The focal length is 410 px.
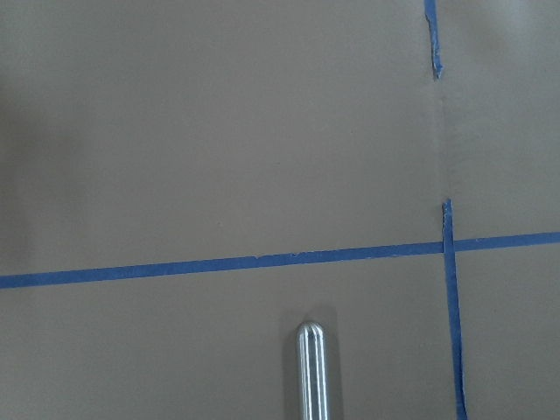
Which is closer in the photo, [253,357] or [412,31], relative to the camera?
[253,357]

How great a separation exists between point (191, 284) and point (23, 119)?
7.45 inches

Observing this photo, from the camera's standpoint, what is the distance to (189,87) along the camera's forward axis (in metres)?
0.339

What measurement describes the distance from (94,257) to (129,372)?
96 mm

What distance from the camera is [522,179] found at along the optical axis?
0.361 meters

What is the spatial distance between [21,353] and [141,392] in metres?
0.098

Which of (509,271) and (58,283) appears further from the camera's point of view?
(509,271)

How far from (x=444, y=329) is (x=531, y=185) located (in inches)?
5.90

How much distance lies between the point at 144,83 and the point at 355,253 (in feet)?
0.740

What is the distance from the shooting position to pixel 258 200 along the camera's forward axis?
1.116 ft

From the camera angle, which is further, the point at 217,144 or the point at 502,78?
the point at 502,78

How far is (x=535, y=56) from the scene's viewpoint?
14.43 inches

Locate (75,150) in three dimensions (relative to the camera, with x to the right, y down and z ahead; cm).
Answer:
(-16.5, -5.0, 32.8)

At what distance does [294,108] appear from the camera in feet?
1.134

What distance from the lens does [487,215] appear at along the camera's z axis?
0.357 meters

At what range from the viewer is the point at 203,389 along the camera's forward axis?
33.0cm

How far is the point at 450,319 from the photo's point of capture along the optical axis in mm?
350

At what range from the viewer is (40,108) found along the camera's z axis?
327 millimetres

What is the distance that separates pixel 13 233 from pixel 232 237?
6.80 inches

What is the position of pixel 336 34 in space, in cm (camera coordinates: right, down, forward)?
(4.8, -15.3, 35.1)

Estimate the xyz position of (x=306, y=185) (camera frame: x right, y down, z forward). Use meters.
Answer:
(0.022, -0.022, 0.344)
